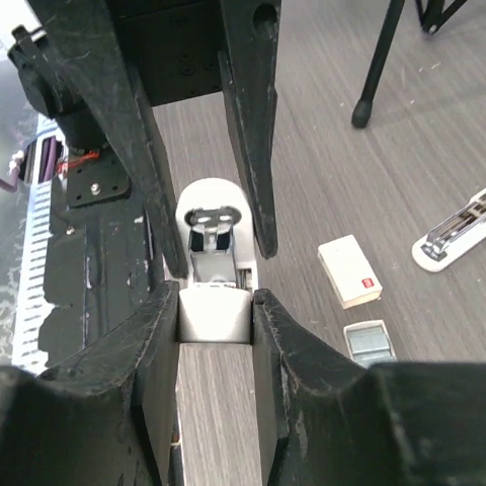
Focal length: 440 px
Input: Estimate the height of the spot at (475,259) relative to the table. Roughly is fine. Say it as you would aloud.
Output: zero inches
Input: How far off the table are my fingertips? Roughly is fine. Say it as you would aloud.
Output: eight inches
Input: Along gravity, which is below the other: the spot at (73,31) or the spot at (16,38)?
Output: the spot at (16,38)
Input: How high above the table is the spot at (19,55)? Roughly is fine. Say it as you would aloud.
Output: six inches
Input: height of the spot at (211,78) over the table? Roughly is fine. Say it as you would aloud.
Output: nine inches
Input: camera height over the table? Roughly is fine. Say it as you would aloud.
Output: thirteen inches
